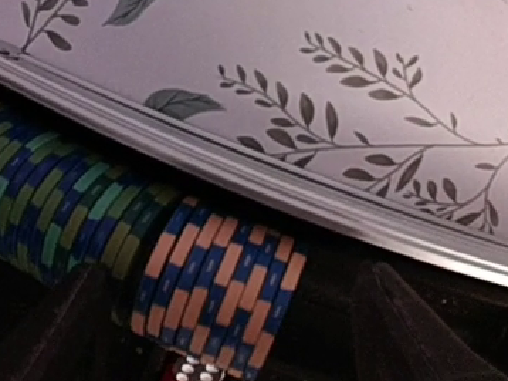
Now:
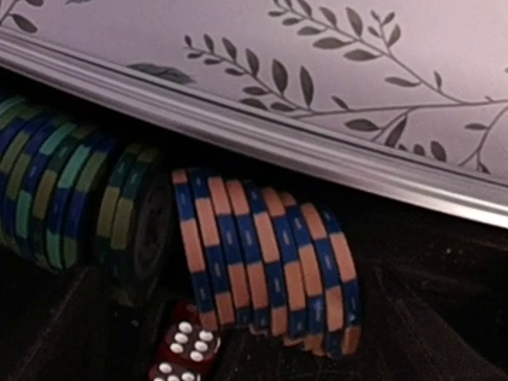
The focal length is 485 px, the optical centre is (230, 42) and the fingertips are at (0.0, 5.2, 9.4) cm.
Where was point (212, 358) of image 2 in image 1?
out of view
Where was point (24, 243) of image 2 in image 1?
[47, 271]
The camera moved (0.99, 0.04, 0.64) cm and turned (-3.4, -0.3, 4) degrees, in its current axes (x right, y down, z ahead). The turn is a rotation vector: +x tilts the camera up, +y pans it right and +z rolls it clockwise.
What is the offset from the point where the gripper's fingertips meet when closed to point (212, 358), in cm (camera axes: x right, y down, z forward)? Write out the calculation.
Same point in image 1: out of view, so can't triangulate
Depth by eye ≈ 11.4 cm
Right of the camera ≈ -0.5 cm
Down from the camera ≈ 8.7 cm
Offset = (right, down, depth) - fingertips = (-0.5, 8.7, 11.4) - (0.0, 5.2, 9.4) = (-0.5, 3.5, 2.0) cm
If I closed now, would that point be between the fingertips? no
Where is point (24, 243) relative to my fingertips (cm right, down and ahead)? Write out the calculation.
Same point in image 1: (47, 271)
Lens distortion: too large to triangulate
Depth by eye ≈ 9.5 cm
Right of the camera ≈ -4.6 cm
Down from the camera ≈ 4.5 cm
Offset = (right, down, depth) - fingertips = (-4.6, 4.5, 9.5) - (0.0, 5.2, 9.4) = (-4.6, -0.7, 0.1) cm
If I closed now, would that point be between the fingertips? maybe
